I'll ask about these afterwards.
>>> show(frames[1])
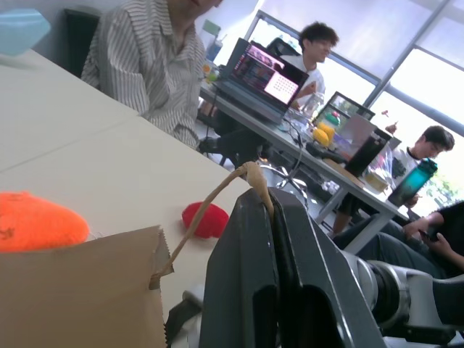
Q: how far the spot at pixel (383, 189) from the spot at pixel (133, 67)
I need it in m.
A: 1.138 m
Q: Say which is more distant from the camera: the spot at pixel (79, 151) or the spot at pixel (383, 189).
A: the spot at pixel (383, 189)
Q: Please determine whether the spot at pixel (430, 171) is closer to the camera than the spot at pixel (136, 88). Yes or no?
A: no
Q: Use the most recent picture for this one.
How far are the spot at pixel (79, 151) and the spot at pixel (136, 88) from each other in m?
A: 0.427 m
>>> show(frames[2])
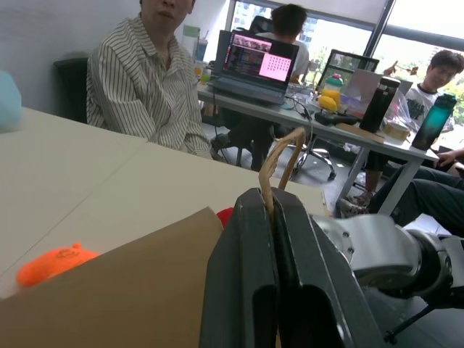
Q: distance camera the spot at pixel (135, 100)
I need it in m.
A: 0.856 m
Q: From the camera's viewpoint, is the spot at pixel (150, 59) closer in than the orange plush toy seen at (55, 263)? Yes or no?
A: no
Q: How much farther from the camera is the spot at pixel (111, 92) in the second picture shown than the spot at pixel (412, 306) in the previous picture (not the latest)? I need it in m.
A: 0.528 m
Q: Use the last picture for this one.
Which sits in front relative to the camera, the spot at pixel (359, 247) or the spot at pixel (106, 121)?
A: the spot at pixel (359, 247)
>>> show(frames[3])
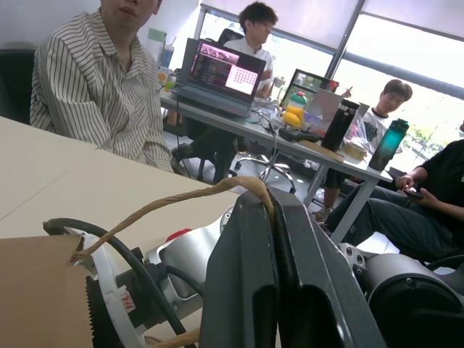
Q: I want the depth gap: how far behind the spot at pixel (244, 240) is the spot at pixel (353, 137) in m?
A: 1.338 m
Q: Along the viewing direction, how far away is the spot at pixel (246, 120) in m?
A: 1.260 m
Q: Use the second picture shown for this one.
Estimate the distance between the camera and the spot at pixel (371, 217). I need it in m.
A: 0.262 m
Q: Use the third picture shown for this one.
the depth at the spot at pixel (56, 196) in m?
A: 0.445 m
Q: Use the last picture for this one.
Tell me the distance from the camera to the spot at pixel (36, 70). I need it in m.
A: 0.762 m
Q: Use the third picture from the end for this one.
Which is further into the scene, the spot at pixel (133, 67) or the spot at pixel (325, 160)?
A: the spot at pixel (325, 160)
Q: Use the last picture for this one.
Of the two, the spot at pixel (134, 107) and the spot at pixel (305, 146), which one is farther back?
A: the spot at pixel (305, 146)
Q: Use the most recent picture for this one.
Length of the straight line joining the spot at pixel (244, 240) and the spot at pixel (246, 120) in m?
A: 1.224 m
